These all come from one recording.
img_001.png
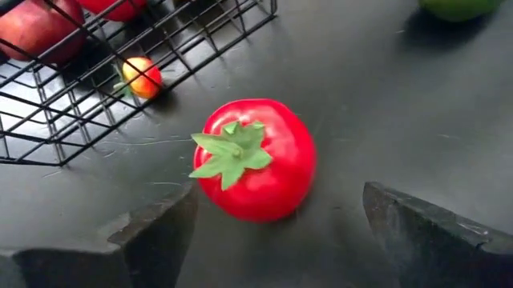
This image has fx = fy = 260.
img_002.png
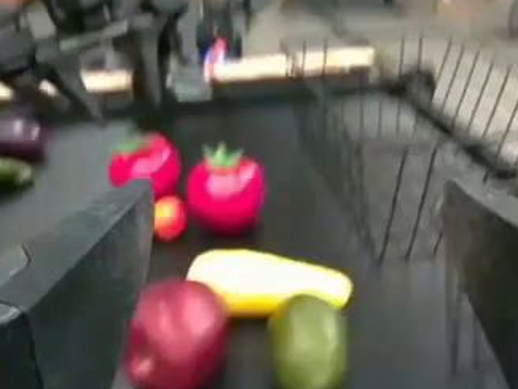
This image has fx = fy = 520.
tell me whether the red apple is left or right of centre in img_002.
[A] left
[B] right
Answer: [A] left
